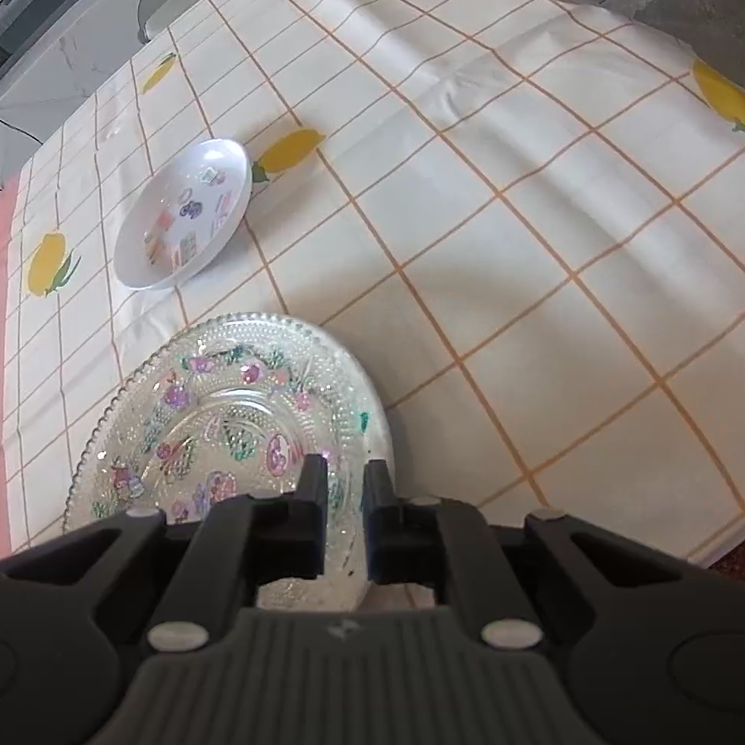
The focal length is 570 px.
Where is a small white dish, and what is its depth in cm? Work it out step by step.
Pixel: (189, 211)
Endpoints: (133, 288), (237, 143)
Span in pixels = √((237 − 133)² + (288 − 143)²) = 178 px
True span ≈ 9.2 cm
Distance from the camera = focal length × true span ÷ span in pixels = 570 × 9.2 ÷ 178 = 29.5 cm
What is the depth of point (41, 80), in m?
1.225
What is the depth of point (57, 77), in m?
1.239
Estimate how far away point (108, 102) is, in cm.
44.9
